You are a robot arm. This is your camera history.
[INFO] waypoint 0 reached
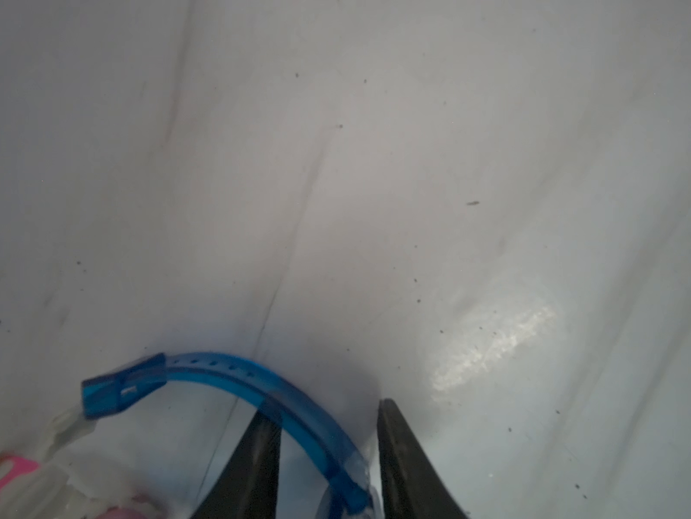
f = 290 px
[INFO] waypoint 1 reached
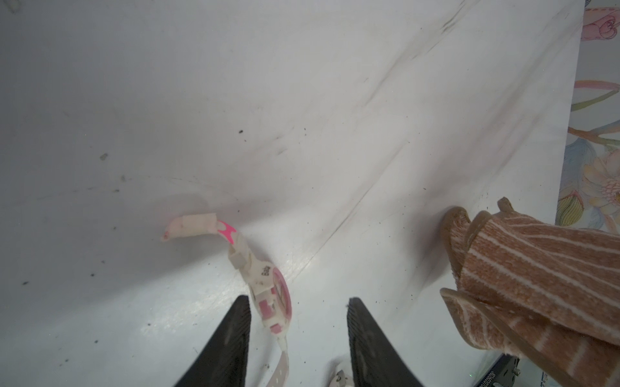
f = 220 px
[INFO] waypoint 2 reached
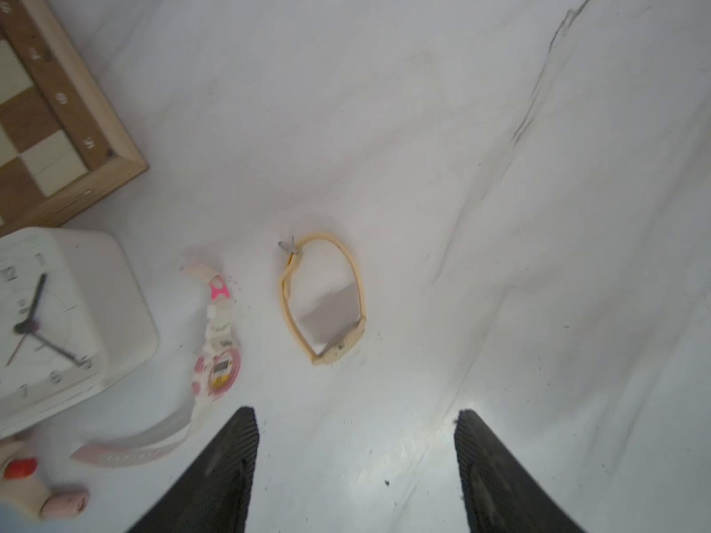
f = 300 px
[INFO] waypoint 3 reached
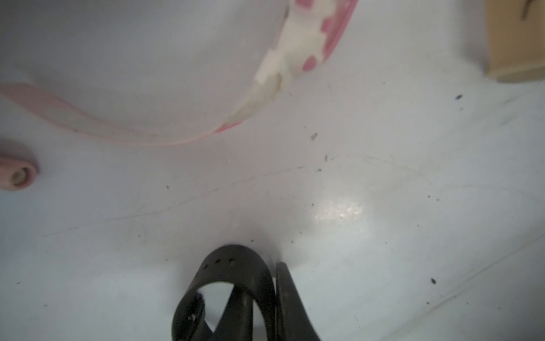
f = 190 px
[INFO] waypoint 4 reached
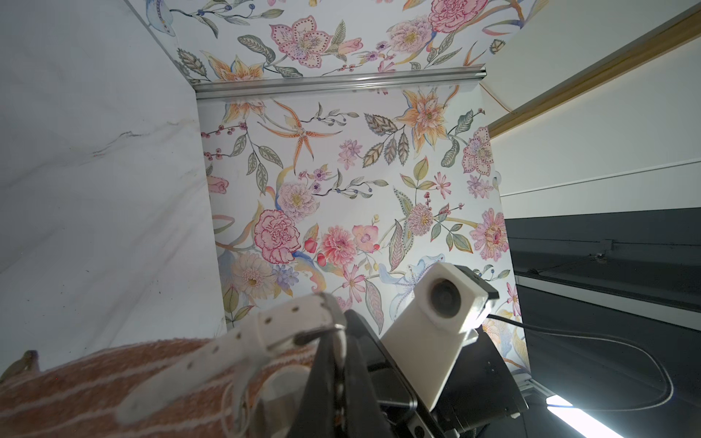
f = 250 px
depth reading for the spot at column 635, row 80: 125.0 centimeters.
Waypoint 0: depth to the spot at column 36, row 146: 9.0 centimeters.
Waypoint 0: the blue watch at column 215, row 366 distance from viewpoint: 9.3 centimeters.
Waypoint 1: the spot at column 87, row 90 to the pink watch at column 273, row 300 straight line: 11.3 centimeters.
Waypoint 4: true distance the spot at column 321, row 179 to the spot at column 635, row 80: 171.1 centimeters.
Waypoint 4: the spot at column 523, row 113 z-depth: 185.4 centimeters.
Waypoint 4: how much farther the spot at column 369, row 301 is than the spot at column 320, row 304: 68.3 centimeters.
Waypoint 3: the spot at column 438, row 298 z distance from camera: 10.5 centimeters.
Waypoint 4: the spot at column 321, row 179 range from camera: 77.0 centimeters.
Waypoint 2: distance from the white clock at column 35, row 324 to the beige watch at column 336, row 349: 15.8 centimeters.
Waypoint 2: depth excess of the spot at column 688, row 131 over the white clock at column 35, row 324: 3.9 centimeters.
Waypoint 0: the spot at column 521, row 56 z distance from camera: 8.3 centimeters.
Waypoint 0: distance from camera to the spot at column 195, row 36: 8.4 centimeters.
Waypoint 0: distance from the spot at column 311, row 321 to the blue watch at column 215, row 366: 3.3 centimeters.
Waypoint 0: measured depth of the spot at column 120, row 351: 9.9 centimeters.
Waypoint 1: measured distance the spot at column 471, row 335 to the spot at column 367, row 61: 20.9 centimeters.
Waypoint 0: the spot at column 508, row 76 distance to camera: 8.4 centimeters.
